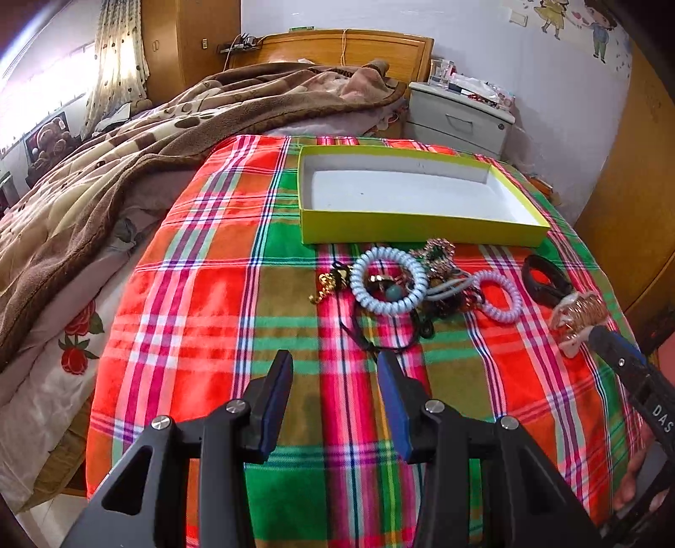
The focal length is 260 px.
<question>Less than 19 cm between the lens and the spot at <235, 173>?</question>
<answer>no</answer>
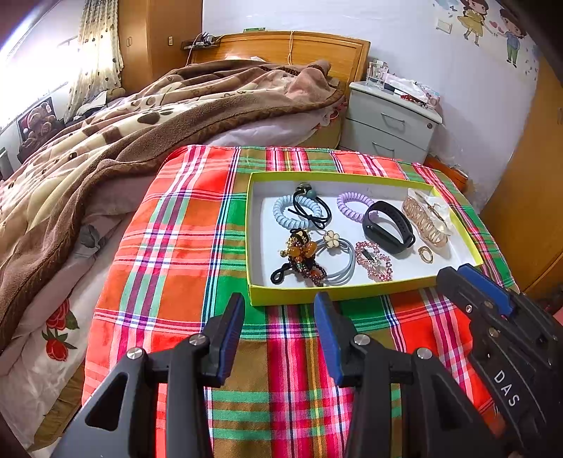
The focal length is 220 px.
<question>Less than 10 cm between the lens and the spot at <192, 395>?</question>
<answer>yes</answer>
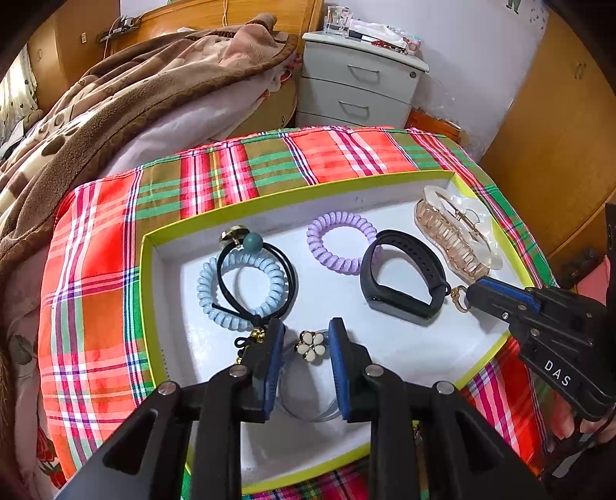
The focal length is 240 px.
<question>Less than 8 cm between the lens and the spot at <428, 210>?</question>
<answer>no</answer>
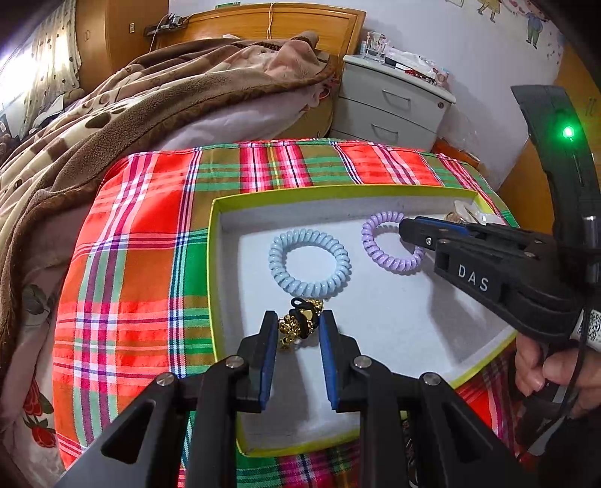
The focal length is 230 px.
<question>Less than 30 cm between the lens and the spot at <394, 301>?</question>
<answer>yes</answer>
